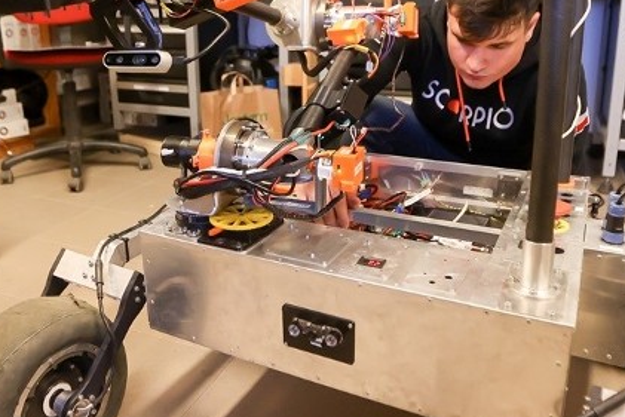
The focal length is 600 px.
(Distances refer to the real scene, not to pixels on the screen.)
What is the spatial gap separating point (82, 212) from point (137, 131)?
4.10 ft

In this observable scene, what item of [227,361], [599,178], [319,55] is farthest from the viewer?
[599,178]

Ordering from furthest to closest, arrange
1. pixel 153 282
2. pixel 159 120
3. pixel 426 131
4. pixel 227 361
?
pixel 159 120 > pixel 426 131 > pixel 227 361 > pixel 153 282

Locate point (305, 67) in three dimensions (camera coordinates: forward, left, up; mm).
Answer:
(1163, 16, 278)

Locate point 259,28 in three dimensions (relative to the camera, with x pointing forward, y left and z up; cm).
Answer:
(353, 33, 108)

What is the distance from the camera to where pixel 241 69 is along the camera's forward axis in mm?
2874

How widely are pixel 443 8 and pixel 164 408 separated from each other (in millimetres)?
1218

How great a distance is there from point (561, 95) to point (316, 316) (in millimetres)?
378

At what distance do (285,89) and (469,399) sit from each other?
6.84ft

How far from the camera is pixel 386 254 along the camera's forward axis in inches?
31.0

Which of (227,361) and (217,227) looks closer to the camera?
(217,227)

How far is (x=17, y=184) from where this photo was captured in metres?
2.53

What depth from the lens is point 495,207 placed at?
3.74 feet

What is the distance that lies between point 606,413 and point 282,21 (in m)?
0.74

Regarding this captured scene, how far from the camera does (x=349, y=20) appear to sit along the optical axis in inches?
39.5

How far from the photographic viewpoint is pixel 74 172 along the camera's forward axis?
245 cm

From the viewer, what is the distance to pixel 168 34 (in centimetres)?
284

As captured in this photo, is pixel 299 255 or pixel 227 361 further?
pixel 227 361

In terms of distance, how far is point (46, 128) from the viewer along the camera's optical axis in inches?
126

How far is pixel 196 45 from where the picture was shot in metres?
2.94

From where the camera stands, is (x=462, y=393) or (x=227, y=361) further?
(x=227, y=361)

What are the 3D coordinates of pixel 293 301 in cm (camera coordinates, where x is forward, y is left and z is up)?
(77, 3, -11)

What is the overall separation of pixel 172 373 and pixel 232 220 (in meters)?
0.59
